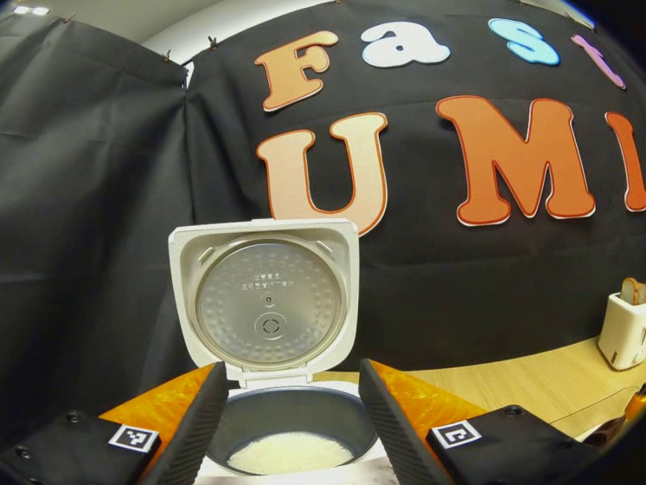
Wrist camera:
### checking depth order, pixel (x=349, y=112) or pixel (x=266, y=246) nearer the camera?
Pixel (x=266, y=246)

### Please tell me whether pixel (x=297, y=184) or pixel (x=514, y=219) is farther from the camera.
Pixel (x=297, y=184)

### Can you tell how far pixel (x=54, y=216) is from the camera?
Approximately 403 mm

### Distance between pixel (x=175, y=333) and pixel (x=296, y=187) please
Approximately 552 mm

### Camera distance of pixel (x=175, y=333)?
Approximately 648 mm

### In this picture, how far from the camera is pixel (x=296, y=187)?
Approximately 658 mm

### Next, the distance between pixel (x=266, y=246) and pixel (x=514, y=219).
Approximately 508 mm

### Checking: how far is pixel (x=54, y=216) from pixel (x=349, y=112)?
Approximately 755 mm

